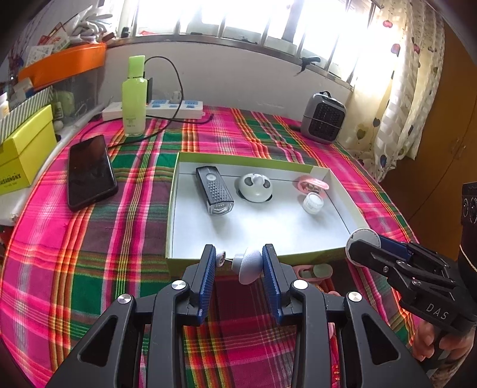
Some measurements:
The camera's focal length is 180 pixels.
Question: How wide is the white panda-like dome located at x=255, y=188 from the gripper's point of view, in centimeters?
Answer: 4.5

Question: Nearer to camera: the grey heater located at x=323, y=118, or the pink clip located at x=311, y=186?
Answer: pink clip

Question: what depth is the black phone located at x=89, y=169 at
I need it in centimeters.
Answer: 19.5

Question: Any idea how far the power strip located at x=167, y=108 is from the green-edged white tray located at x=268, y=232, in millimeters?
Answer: 344

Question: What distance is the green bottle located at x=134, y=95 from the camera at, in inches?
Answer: 9.4

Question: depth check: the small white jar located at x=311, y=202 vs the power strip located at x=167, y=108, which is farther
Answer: power strip

